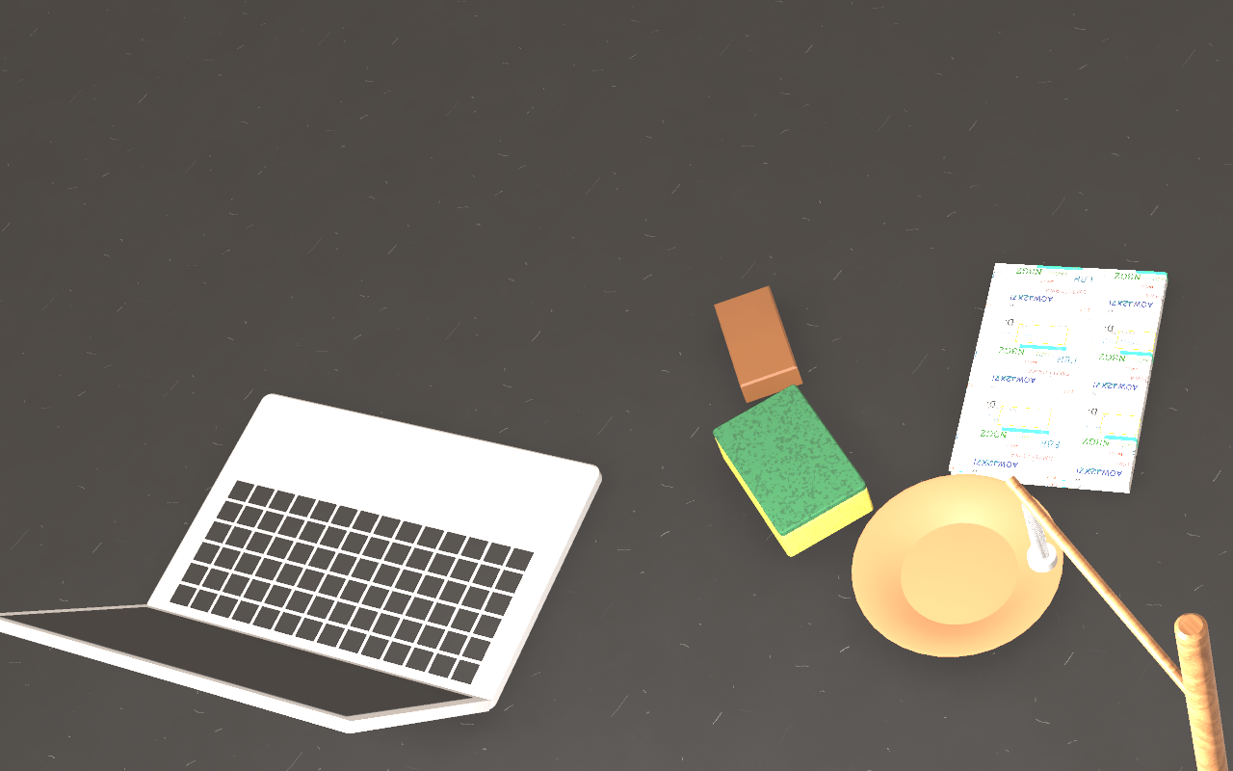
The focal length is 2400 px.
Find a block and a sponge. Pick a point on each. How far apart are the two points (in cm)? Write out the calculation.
Block: at (757, 344), depth: about 177.7 cm
Sponge: at (793, 470), depth: about 168.9 cm
Offset across the image: about 9.3 cm
Depth offset = 177.7 - 168.9 = 8.8 cm
Distance = sqrt(offset across the image^2 + depth offset^2) = sqrt(9.3^2 + 8.8^2) = 12.8 cm
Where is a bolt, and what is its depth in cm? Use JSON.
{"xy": [1039, 549], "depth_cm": 122.6}
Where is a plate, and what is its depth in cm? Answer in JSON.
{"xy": [951, 568], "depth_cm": 164.6}
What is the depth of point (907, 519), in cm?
166.9
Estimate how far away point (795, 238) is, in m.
1.86
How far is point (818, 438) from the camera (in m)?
1.70
